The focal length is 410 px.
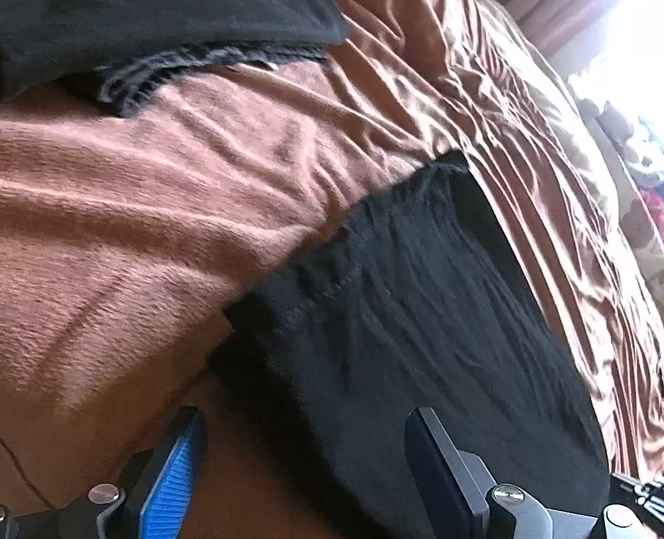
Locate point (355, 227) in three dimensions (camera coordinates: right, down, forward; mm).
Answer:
(10, -18, 177)

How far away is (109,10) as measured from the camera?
10.9 cm

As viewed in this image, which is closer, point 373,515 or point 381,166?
point 373,515

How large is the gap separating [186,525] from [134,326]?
0.059 metres

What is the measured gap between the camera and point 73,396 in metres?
0.088

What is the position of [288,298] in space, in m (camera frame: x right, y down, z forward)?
(-0.014, 0.009, 0.131)

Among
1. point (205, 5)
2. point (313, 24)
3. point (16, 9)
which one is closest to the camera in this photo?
point (16, 9)

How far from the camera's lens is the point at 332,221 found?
0.198 m

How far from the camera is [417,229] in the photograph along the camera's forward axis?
0.227 meters

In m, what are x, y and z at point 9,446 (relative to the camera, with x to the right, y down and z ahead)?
(-0.087, 0.047, 0.078)

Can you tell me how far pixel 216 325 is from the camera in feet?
0.414

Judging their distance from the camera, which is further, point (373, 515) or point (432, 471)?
point (373, 515)

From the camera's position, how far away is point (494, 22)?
0.847 metres

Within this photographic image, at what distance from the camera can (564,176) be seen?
0.800 m

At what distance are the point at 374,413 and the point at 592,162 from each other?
108.1 cm

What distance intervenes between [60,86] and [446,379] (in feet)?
0.684

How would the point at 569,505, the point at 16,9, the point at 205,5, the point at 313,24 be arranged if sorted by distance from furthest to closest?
the point at 313,24, the point at 569,505, the point at 205,5, the point at 16,9

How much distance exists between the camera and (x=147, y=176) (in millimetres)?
131

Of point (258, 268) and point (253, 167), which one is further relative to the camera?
point (253, 167)

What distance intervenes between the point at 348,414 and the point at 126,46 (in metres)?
0.149

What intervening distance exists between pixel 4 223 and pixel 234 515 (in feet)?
0.360

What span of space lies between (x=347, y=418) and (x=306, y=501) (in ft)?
0.102

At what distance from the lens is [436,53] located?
44.3cm
